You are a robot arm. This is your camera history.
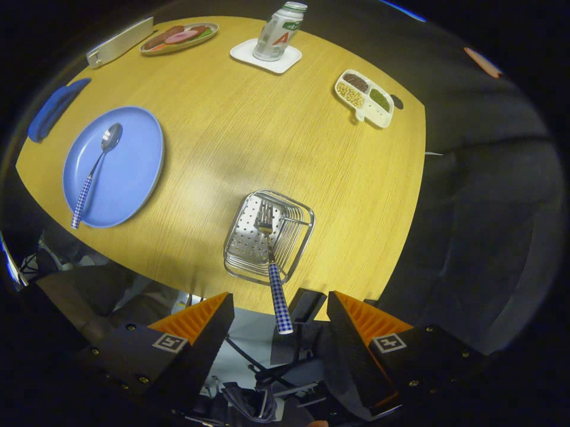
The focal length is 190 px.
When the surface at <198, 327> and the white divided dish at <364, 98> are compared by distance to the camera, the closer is the surface at <198, 327>.
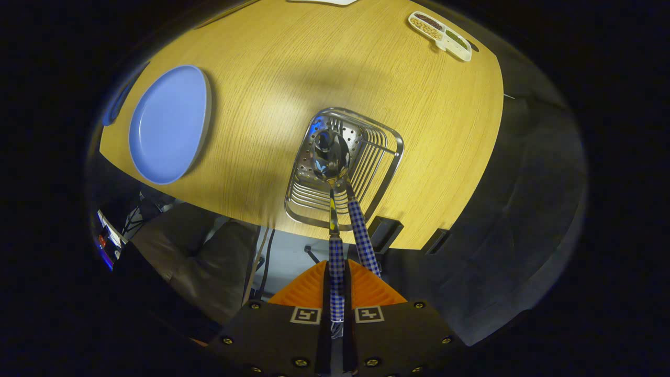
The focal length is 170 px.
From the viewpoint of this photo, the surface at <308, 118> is 18.7cm away.
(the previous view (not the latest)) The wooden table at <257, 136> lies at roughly 27.3cm from the camera.
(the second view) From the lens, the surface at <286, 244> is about 108.2cm away.
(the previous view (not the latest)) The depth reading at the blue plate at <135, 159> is 21.1cm.
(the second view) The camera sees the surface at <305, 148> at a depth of 20.0cm.
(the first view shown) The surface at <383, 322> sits 8.6cm from the camera.
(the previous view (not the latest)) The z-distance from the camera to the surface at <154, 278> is 23.3cm.
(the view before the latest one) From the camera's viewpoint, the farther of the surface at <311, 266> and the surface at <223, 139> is the surface at <311, 266>.
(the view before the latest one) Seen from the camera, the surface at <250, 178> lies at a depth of 27.5cm.
